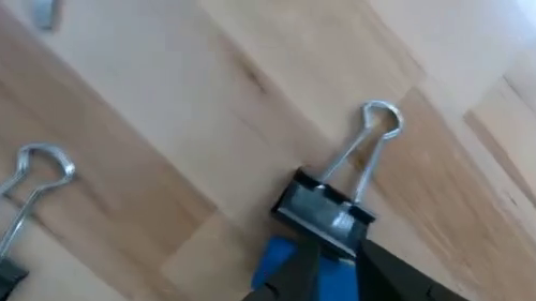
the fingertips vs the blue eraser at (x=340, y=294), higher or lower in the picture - higher
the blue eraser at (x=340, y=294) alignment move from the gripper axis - 1 mm right, 20 mm down
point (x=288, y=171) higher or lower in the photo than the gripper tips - higher
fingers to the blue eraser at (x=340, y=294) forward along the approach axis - 6 mm
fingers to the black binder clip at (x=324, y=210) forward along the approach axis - 15 mm
